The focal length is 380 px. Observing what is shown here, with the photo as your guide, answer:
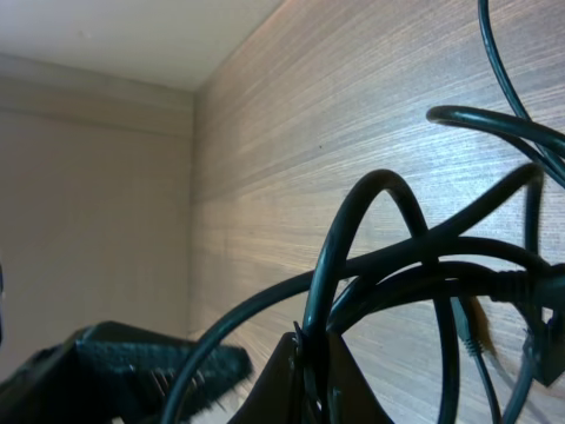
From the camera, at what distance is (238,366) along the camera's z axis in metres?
0.177

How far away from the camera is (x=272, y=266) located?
0.553 metres

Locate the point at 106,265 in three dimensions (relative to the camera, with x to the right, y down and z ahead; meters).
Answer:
(-0.387, 0.118, 0.877)

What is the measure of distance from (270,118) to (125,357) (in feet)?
1.475

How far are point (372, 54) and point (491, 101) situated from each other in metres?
0.150

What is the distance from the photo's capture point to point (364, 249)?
375 millimetres

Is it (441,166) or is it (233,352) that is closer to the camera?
(233,352)

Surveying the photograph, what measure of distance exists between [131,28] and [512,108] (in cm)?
64.1

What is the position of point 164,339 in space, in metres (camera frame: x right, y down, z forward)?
(-0.055, 0.060, 0.183)

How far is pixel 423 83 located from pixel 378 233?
0.457 feet

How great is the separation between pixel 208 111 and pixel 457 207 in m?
0.671

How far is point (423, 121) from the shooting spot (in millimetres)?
311

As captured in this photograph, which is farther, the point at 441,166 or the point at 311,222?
the point at 311,222

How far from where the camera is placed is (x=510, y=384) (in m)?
0.238

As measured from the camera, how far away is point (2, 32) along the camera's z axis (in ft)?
2.320

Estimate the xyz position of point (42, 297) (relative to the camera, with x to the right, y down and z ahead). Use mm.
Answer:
(-491, 176, 825)

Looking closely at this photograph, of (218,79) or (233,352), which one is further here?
(218,79)

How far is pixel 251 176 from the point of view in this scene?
0.629m

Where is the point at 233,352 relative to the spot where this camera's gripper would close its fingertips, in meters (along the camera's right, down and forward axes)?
(-0.030, 0.030, 0.083)

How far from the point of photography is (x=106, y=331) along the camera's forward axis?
191 mm

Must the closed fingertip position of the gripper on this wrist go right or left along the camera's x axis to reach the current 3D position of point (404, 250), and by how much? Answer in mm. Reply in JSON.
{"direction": "right", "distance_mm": 30}

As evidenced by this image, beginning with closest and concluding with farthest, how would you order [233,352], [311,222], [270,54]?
[233,352], [311,222], [270,54]

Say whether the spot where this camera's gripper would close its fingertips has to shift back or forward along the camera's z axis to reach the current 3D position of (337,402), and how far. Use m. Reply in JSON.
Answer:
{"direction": "back", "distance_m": 0.034}

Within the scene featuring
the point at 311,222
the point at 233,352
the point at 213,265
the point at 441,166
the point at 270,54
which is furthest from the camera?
the point at 213,265

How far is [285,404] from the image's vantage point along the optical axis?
6.1cm

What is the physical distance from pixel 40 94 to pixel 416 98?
815 mm

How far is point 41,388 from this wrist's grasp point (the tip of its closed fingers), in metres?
0.129
